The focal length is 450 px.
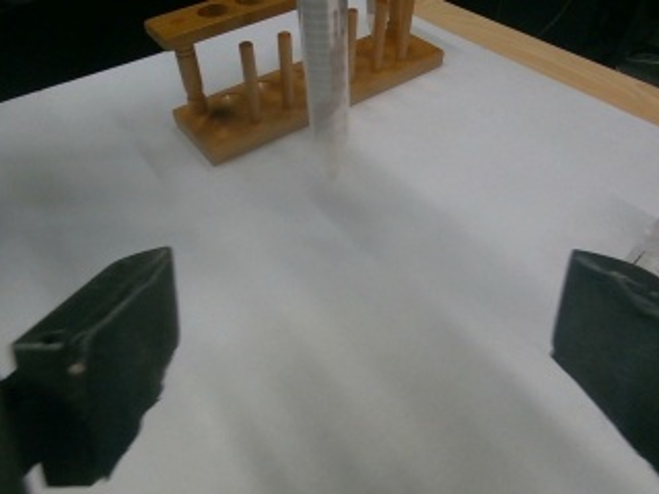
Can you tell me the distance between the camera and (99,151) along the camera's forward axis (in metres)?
0.343

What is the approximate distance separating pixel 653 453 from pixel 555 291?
0.201 m

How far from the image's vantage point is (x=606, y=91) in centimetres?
42.6

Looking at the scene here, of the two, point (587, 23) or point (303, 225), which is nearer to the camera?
point (303, 225)

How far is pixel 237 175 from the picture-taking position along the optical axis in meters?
0.322

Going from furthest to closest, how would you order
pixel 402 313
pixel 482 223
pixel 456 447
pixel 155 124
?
pixel 155 124 → pixel 482 223 → pixel 402 313 → pixel 456 447

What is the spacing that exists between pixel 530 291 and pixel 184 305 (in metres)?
0.195

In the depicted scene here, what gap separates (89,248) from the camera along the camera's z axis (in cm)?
27.8

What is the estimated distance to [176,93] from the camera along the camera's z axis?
397 mm

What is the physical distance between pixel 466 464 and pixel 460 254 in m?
0.121

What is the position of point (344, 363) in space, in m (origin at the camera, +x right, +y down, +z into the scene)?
(0.008, 0.059, 0.228)

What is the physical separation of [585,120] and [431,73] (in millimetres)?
136

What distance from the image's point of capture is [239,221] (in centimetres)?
29.3

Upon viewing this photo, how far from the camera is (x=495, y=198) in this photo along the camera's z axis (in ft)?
0.999

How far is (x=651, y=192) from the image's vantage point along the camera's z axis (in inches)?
12.04

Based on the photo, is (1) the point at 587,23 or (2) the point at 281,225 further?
(1) the point at 587,23

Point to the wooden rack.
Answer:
(297, 83)

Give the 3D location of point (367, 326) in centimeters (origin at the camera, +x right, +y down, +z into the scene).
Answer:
(2.0, 4.3, 24.1)
